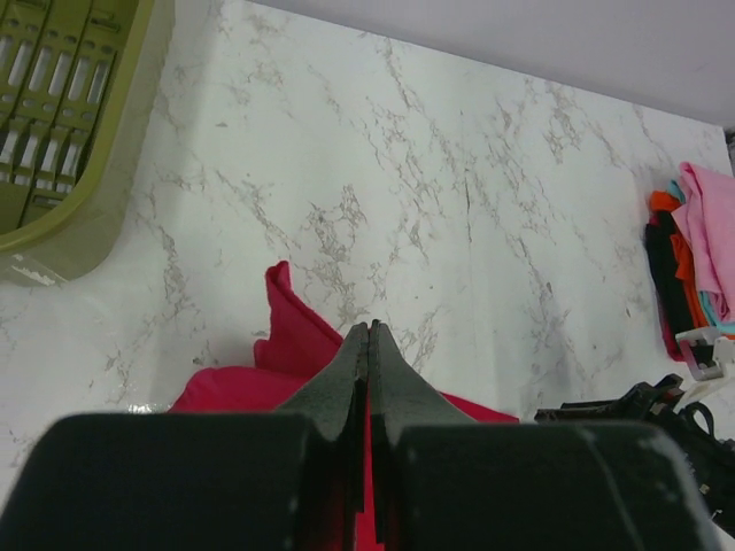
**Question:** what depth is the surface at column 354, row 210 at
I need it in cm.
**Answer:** It's about 50.6 centimeters away.

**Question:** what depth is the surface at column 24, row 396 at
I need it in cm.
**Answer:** It's about 36.9 centimeters away.

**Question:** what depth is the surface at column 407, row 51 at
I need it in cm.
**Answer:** It's about 58.7 centimeters away.

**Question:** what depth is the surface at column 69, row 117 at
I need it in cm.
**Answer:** It's about 41.6 centimeters away.

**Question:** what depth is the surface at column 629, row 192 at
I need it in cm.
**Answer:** It's about 65.8 centimeters away.

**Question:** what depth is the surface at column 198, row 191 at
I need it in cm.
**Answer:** It's about 45.6 centimeters away.

